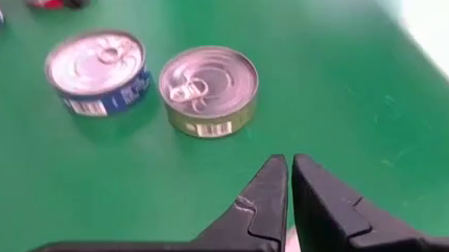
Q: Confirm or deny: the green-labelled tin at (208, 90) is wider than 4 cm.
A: yep
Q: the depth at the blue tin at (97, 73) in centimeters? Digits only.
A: 29.5
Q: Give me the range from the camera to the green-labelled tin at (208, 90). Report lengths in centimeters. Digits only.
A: 29.0
